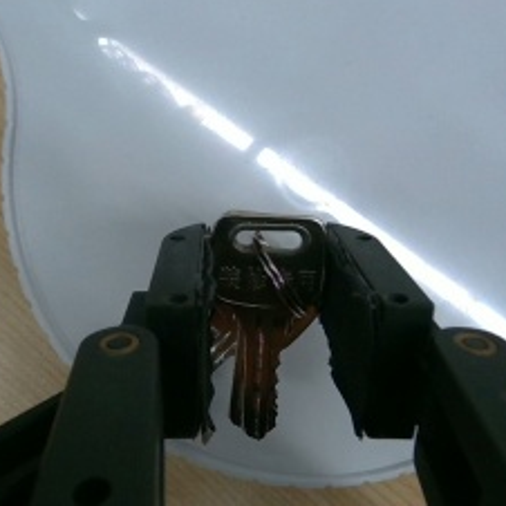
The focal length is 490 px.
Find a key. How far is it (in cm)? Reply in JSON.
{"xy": [267, 245], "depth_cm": 9.6}
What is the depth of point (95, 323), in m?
0.13
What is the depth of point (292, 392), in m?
0.13
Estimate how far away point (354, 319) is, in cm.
8.3
